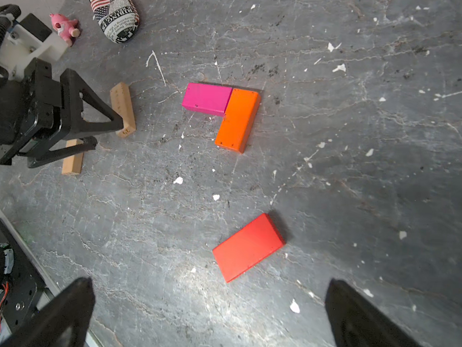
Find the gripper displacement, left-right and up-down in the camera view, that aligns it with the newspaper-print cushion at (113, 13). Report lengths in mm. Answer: left 159 millimeters, up 101 millimeters
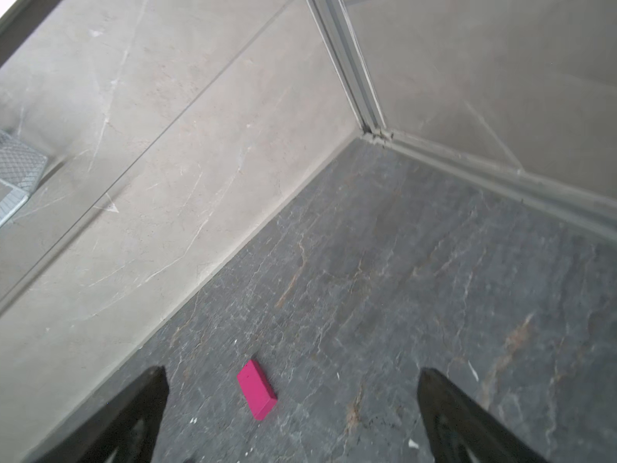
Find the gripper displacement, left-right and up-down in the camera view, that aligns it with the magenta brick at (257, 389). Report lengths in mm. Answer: left 49 millimeters, down 213 millimeters
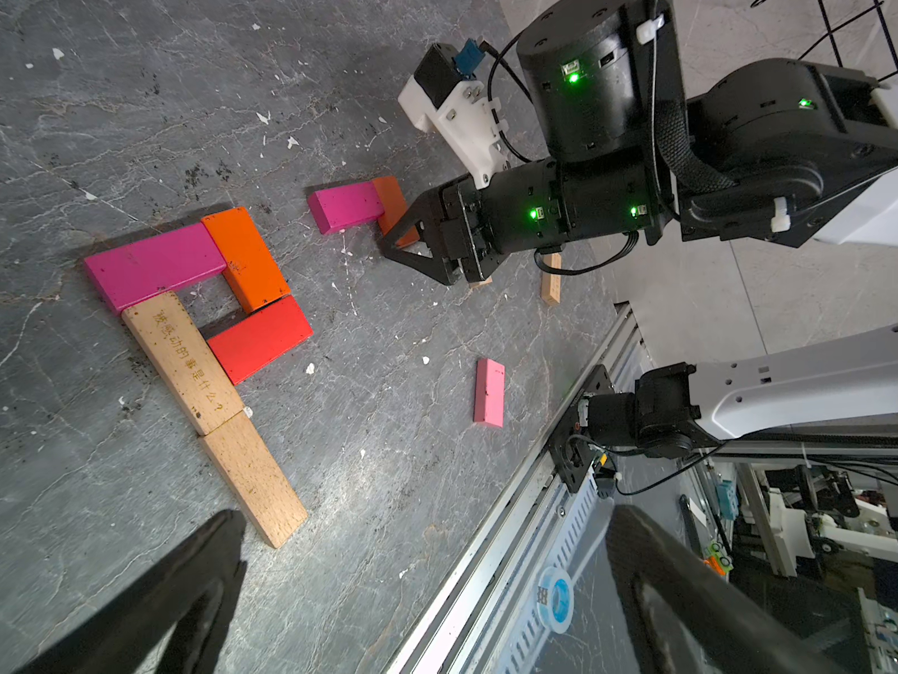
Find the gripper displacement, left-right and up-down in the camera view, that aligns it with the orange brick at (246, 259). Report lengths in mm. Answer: left 113 millimeters, up 14 millimeters
